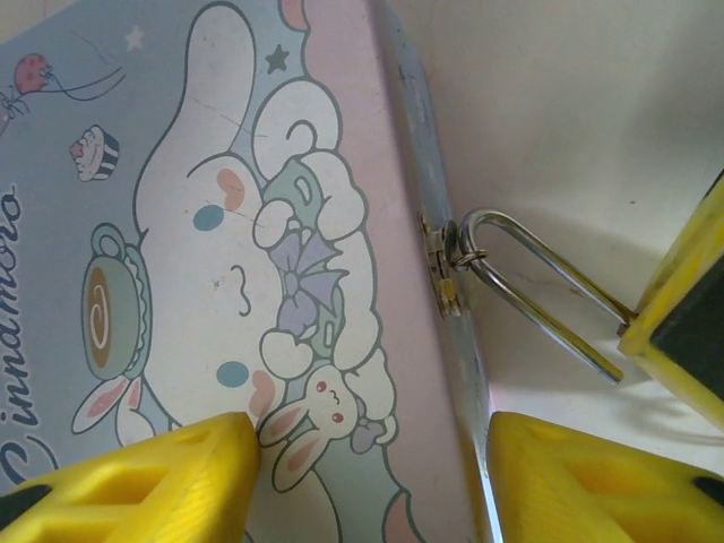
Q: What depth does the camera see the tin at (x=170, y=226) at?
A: The camera is 10.4 cm from the tin at (x=170, y=226).
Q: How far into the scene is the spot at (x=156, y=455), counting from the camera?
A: The depth is 7.3 cm.
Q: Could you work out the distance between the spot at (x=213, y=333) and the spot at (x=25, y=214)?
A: My estimate is 7.1 cm.
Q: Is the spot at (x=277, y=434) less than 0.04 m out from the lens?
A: no
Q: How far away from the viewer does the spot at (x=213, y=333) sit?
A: 9.8 cm, roughly.
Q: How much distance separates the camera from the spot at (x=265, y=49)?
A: I'd estimate 9.4 cm.
